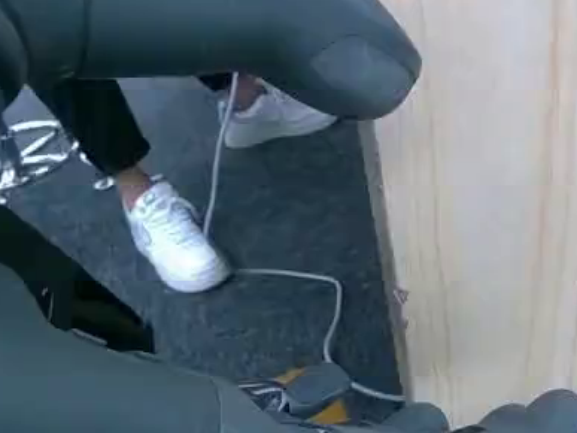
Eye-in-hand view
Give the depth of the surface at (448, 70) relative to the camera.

13.4 cm

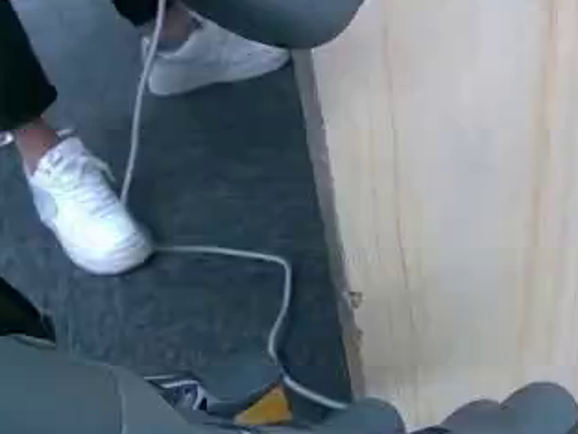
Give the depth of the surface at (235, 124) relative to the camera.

112.8 cm

